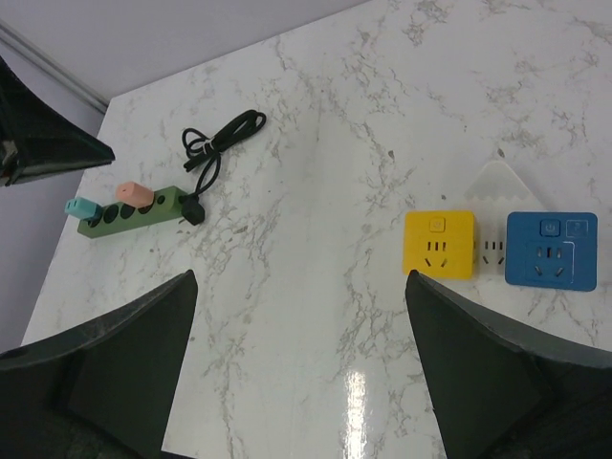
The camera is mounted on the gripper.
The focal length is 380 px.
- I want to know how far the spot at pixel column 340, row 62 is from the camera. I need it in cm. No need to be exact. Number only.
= 60
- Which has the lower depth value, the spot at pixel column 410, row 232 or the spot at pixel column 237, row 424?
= spot at pixel column 410, row 232
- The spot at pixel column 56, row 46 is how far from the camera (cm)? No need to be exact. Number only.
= 78
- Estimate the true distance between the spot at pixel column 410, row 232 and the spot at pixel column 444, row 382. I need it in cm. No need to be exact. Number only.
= 24
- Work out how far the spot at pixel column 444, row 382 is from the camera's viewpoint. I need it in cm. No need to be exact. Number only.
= 11
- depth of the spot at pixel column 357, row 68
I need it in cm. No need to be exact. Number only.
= 58
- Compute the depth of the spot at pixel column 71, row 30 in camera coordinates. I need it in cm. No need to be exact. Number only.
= 74
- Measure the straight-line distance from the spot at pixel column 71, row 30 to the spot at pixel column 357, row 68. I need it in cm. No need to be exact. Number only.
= 59
